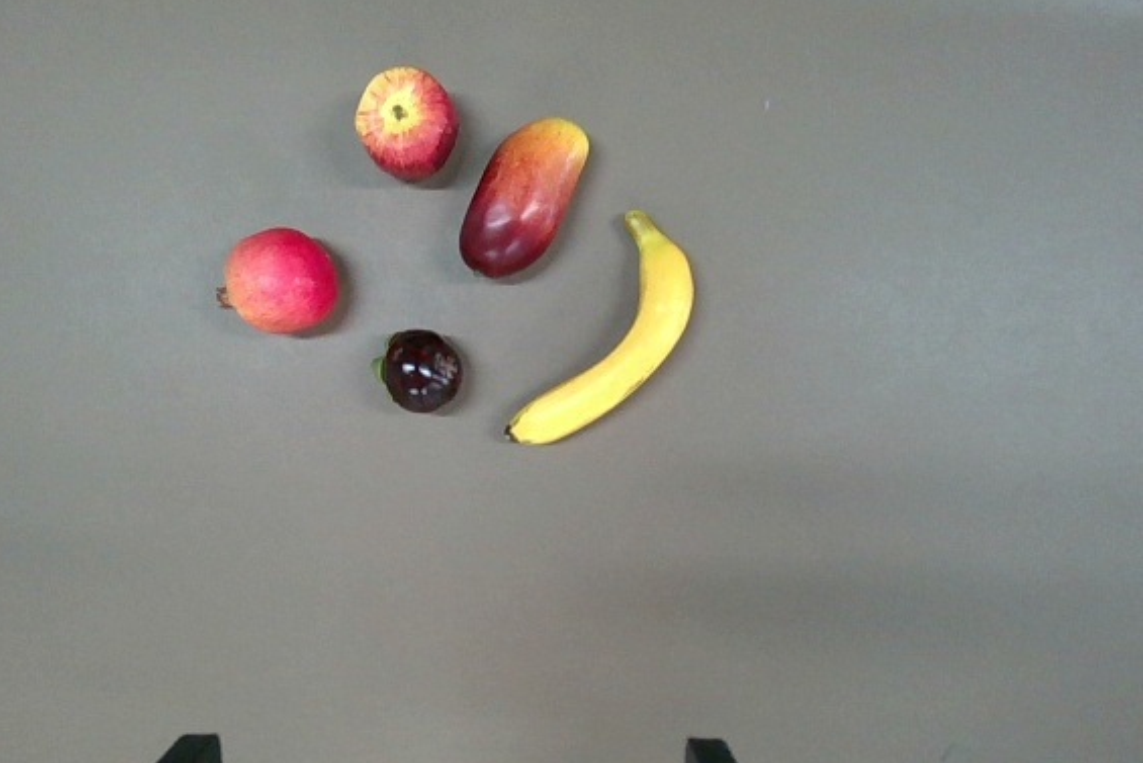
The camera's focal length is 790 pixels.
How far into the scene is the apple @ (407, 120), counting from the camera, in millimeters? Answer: 528 mm
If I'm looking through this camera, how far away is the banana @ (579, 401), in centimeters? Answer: 57.4 cm
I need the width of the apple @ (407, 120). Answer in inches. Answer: 2.6 in
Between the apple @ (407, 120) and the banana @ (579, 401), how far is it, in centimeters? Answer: 22.6 cm
